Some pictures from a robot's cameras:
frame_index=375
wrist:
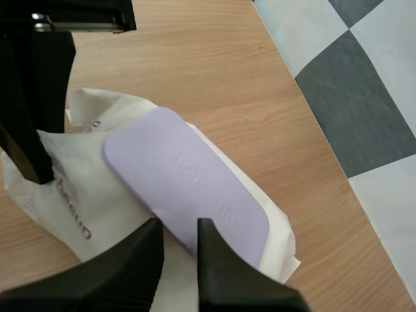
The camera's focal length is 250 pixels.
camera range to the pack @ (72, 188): 13 centimetres
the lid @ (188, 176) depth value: 14 centimetres
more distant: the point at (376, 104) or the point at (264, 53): the point at (264, 53)
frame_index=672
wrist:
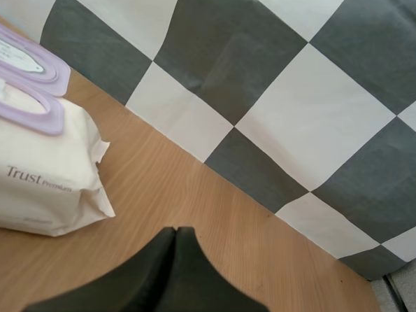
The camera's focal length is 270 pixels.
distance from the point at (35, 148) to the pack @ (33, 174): 2 centimetres
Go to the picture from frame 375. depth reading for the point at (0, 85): 10 centimetres
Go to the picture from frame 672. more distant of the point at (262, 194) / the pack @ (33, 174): the point at (262, 194)
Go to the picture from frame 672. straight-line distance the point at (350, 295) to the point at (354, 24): 40 centimetres
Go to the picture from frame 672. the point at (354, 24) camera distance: 30 centimetres
